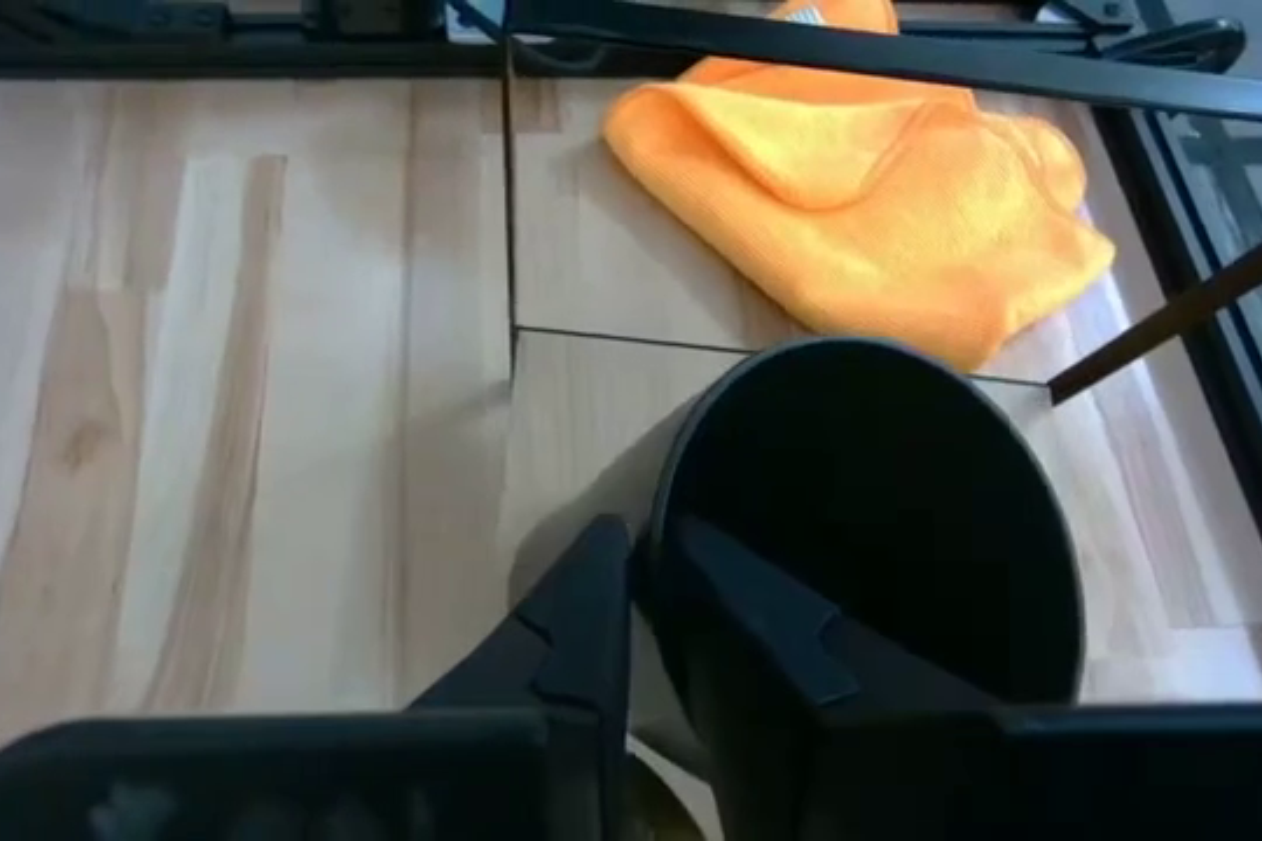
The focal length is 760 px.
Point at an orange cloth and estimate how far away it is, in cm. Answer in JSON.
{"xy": [886, 199], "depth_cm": 33.6}
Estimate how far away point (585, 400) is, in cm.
26.3
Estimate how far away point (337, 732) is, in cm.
3.5
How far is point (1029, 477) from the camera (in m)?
0.130
